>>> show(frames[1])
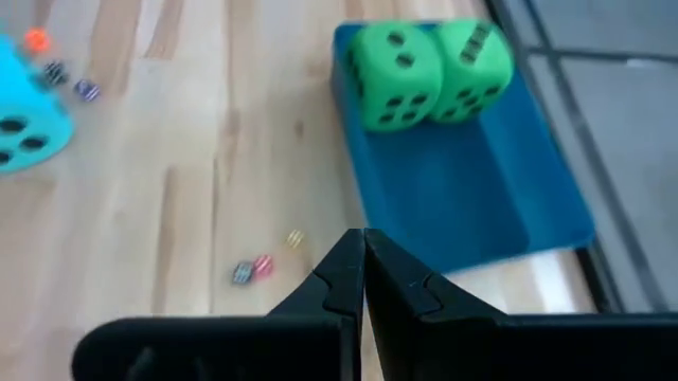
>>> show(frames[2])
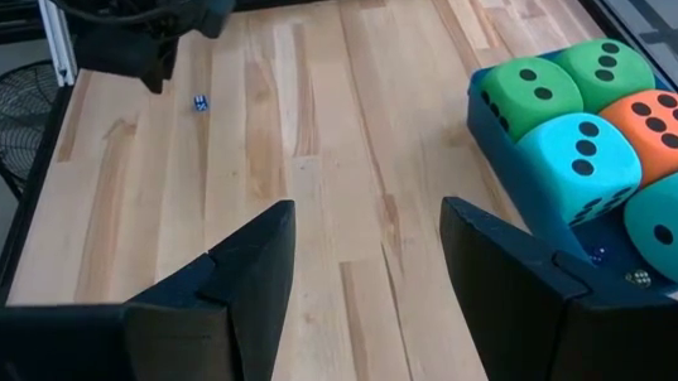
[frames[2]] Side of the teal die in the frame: right.
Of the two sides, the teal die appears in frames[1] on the left.
